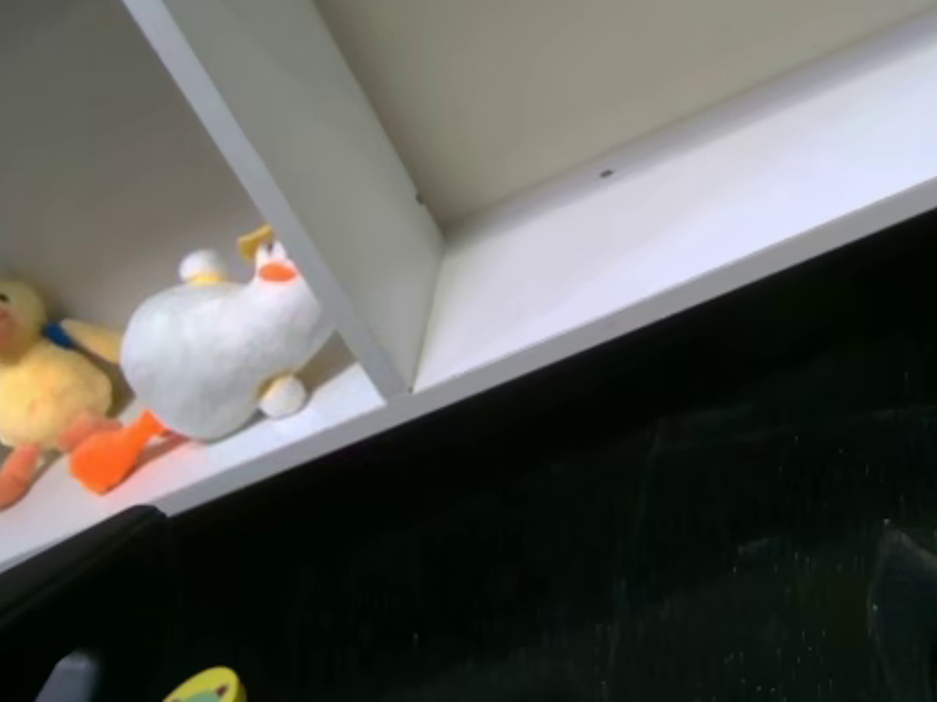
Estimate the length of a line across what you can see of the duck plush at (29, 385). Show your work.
Physical span ≈ 12.6 cm
Opposite edges: (27, 488), (31, 287)
Apparent span = √((31 - 27)² + (488 - 287)²) = 201 px
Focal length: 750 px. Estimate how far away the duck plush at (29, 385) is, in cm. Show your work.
Distance = focal length · physical span / apparent span = 750 · 12.6 / 201 = 47.0 cm
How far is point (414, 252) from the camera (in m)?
0.432
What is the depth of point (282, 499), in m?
0.482
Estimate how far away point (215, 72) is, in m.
0.285
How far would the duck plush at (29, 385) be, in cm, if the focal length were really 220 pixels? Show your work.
Distance = focal length · physical span / apparent span = 220 · 12.6 / 201 = 13.8 cm
